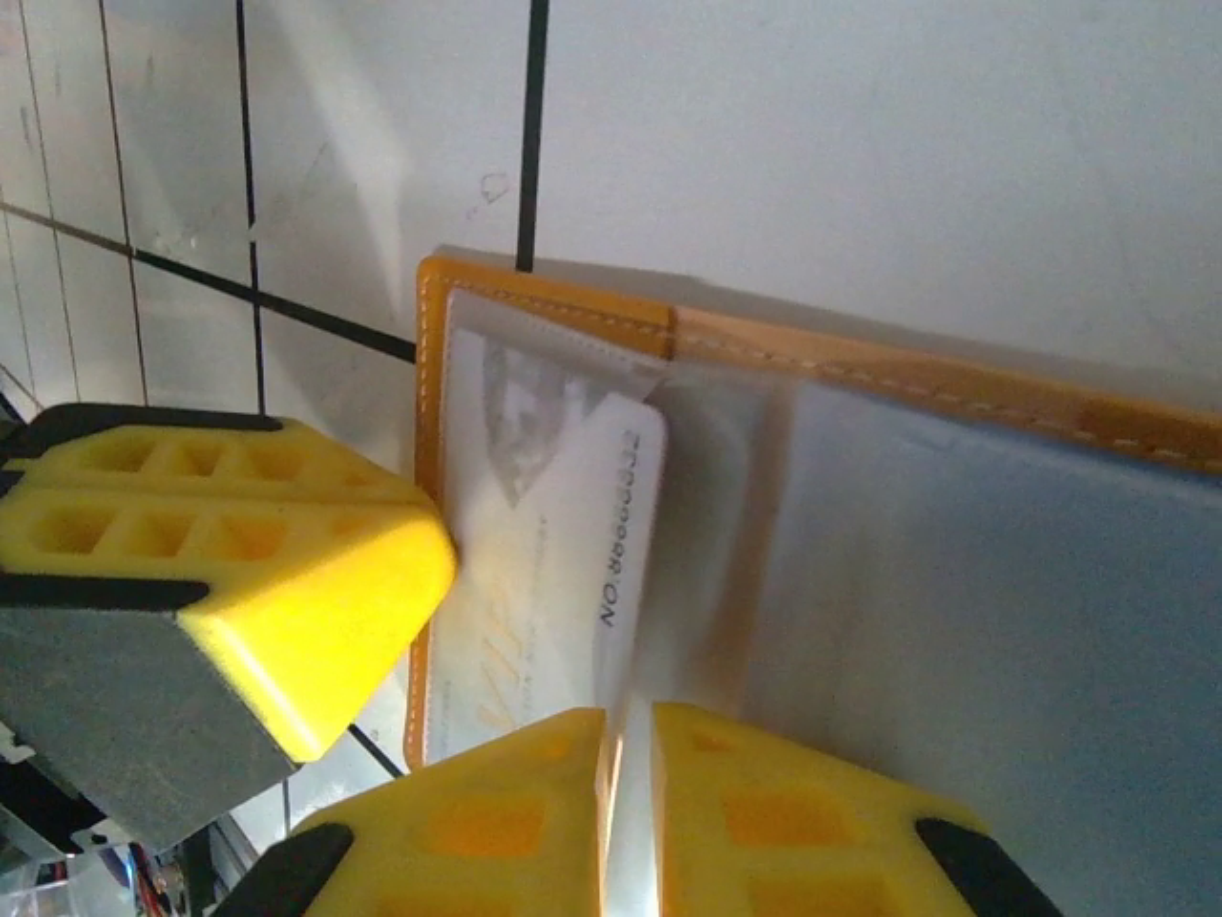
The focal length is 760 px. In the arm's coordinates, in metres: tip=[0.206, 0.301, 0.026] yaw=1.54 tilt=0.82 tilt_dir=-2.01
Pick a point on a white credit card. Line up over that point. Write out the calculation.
White credit card: at (554, 457)
Spot straight below the gripper: (684, 712)
Error right in the picture ~ -0.017 m
Error up in the picture ~ 0.033 m
Picture right, in the arm's axes = (cos(yaw), sin(yaw)) = (cos(1.54), sin(1.54)) = (0.031, 1.000)
Picture up, in the arm's axes = (-sin(yaw), cos(yaw)) = (-1.000, 0.031)
Move = error right * picture right + error up * picture up = -0.017 * (0.031, 1.000) + 0.033 * (-1.000, 0.031) = (-0.034, -0.016) m
Target = tip + move = (0.206, 0.301) + (-0.034, -0.016) = (0.172, 0.285) m
Length of the move = sqrt((-0.034)**2 + (-0.016)**2) = 0.038 m
Already lined up (within 0.02 m)? 0.038 >= 0.02, so no
